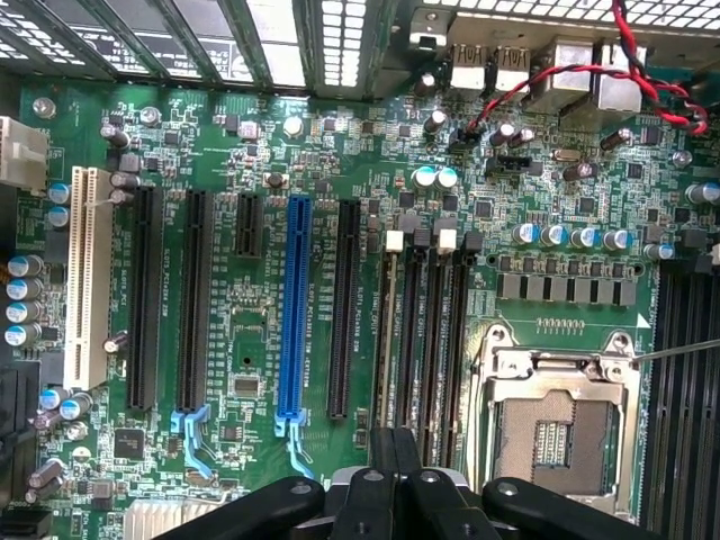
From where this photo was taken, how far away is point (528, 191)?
193 millimeters
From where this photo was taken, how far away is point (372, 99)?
188 millimeters
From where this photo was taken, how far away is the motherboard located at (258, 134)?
185 millimeters
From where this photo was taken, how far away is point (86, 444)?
185 millimeters
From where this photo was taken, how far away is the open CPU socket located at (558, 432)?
196 millimeters
